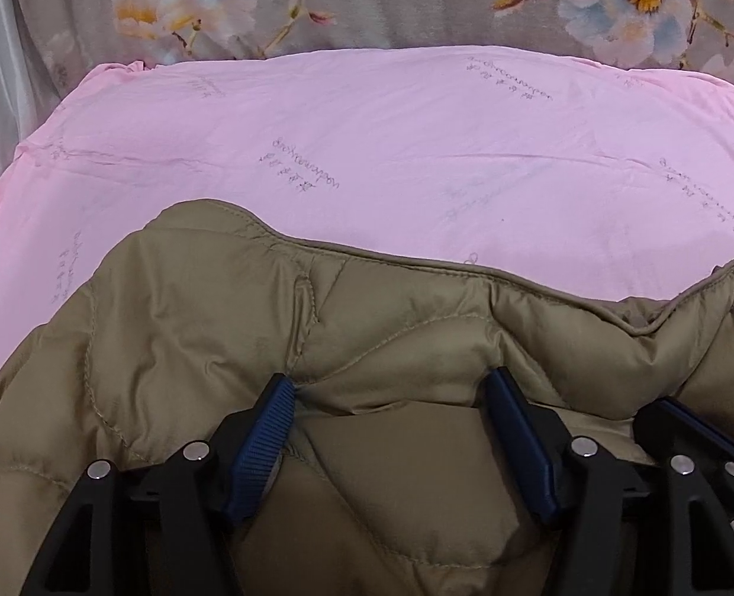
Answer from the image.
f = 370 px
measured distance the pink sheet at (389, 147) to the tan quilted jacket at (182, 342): 22.0 centimeters
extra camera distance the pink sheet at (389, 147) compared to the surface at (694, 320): 17.4 centimeters
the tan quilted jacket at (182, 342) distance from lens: 10.4 centimeters
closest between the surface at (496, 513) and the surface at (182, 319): the surface at (496, 513)
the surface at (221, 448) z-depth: 7.7 centimeters
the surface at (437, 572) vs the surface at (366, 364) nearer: the surface at (437, 572)
